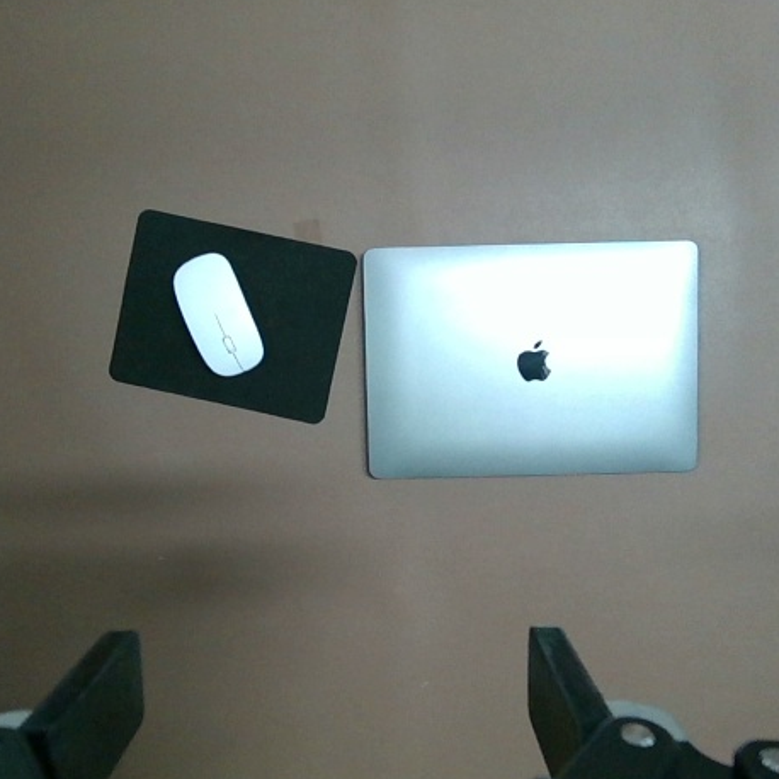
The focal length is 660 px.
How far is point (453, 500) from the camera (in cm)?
61.7
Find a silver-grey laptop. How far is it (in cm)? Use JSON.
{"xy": [523, 359], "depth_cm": 60.1}
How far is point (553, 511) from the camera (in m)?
0.615
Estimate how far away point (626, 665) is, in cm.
62.4
